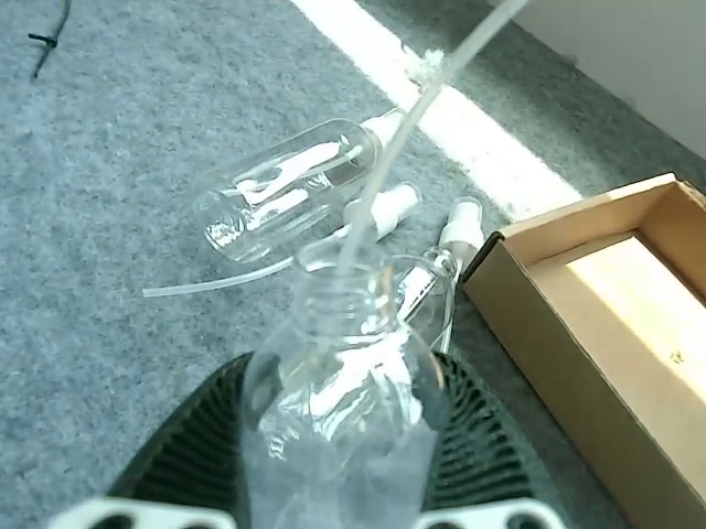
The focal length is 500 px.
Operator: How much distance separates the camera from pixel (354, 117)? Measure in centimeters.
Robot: ~31.3 cm
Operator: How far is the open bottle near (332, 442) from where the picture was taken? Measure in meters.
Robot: ~0.101 m
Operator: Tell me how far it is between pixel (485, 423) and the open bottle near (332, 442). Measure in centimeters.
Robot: ~3.1 cm
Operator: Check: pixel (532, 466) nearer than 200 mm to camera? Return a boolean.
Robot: True
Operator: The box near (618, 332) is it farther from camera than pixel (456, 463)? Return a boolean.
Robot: True
